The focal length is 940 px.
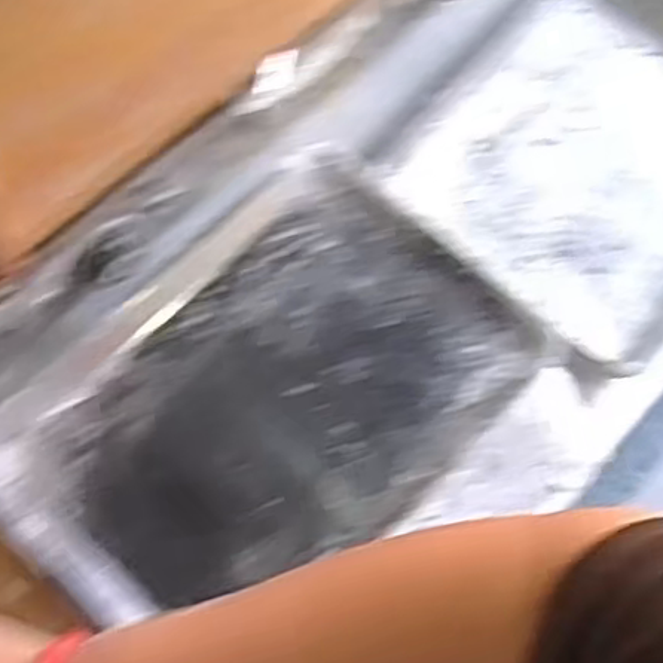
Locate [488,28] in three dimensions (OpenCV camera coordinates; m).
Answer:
(0.146, -0.282, 0.860)

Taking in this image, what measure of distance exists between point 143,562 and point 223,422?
0.101 metres

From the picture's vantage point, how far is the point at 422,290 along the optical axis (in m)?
0.666

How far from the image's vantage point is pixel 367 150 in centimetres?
79.5

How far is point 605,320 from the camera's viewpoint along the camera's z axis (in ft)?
2.455

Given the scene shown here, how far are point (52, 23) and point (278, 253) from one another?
216 millimetres

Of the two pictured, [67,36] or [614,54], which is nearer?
[67,36]

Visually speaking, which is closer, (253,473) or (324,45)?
(253,473)

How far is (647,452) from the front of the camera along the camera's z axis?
1500mm

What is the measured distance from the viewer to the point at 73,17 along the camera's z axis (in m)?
0.628

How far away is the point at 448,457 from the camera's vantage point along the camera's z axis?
2.039 feet

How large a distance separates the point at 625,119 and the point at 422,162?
198 millimetres

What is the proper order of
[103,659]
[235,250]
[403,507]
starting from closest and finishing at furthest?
[103,659]
[403,507]
[235,250]

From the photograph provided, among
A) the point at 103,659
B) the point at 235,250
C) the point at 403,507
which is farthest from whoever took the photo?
the point at 235,250

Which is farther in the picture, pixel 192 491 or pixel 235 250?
pixel 235 250

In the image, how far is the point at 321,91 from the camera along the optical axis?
786 mm

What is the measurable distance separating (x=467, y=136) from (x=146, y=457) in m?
0.412

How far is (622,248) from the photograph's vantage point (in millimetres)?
801

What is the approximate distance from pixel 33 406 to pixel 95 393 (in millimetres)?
40

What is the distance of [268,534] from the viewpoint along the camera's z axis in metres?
0.607

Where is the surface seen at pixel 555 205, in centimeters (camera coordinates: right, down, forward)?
(19.6, -11.0, 81.4)

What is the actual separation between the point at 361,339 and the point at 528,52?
384 millimetres

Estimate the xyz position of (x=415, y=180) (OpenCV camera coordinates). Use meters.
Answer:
(0.072, -0.130, 0.800)
